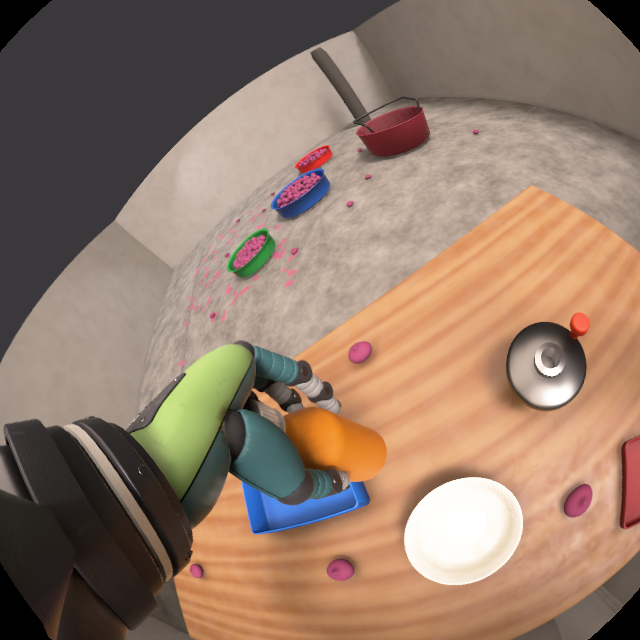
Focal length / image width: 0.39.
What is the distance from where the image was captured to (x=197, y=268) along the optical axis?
440.1cm

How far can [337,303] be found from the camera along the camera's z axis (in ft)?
5.78

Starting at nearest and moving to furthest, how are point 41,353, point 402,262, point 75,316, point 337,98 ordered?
point 402,262
point 41,353
point 75,316
point 337,98

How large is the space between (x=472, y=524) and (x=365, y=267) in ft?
5.65

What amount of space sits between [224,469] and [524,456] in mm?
371

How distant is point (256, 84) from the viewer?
3.61 metres

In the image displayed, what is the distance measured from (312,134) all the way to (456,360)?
6.23 m

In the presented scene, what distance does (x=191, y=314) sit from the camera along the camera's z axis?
330.0 centimetres

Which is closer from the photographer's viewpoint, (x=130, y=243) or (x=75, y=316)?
(x=75, y=316)

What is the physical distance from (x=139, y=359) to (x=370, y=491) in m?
4.51

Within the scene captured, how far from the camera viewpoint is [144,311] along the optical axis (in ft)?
13.81

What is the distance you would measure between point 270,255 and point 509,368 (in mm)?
2706

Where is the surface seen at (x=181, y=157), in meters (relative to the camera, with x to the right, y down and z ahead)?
(-3.103, -3.640, 4.216)

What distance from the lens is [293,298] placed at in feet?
6.83

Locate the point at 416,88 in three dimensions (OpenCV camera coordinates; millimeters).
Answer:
(2102, -5043, 3535)

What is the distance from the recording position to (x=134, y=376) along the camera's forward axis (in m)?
3.23

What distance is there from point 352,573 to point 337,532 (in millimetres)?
79

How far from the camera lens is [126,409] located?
2.75 metres

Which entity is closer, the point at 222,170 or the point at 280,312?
the point at 280,312

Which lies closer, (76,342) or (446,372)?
(446,372)

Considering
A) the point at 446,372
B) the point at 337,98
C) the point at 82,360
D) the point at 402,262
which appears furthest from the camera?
the point at 337,98

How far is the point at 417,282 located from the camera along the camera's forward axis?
19.08 inches

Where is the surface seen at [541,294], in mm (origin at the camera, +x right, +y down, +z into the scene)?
(382, -44, 314)
